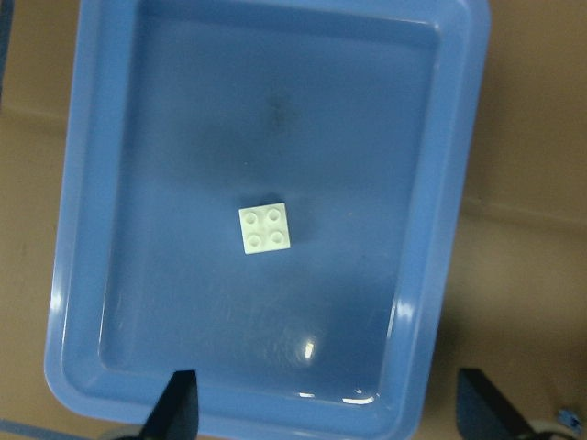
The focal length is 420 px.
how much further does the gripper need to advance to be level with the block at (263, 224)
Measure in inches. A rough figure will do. 6 inches.
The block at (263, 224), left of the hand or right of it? Left.
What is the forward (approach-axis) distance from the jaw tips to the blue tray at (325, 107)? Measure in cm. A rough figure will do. 18 centimetres.
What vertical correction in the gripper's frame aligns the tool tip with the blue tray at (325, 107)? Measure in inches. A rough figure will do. Up: 5 inches.
